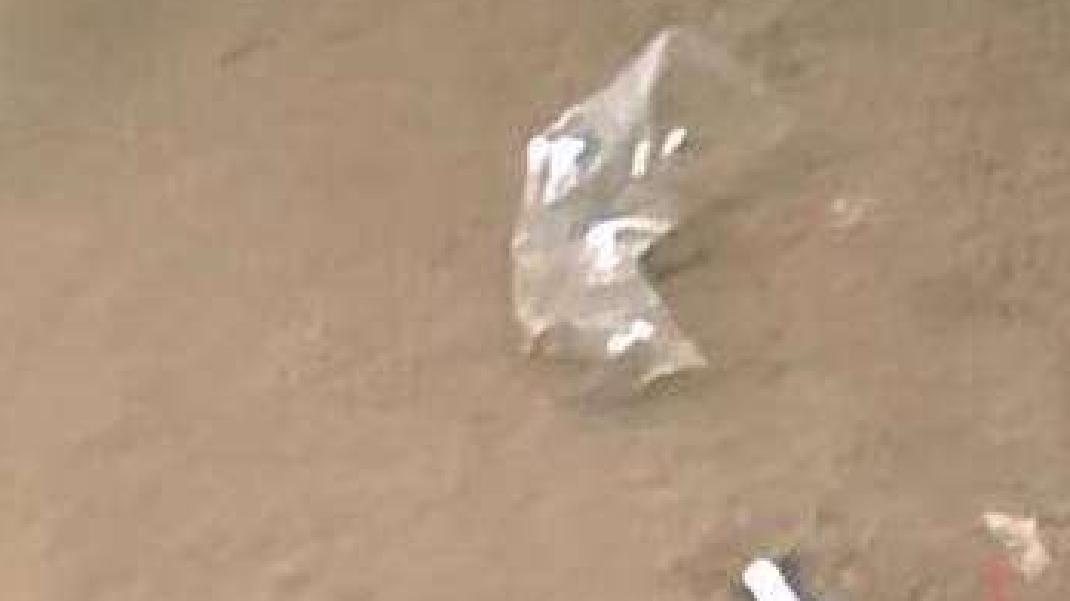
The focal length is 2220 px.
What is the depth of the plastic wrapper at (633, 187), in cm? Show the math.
Edges: (705, 37), (584, 385)
True size ≈ 10.9 cm
Size in the image = √((705 - 584)² + (385 - 37)²) = 368 px
Distance = focal length × true size / size in the image = 2220 × 10.9 / 368 = 65.8 cm
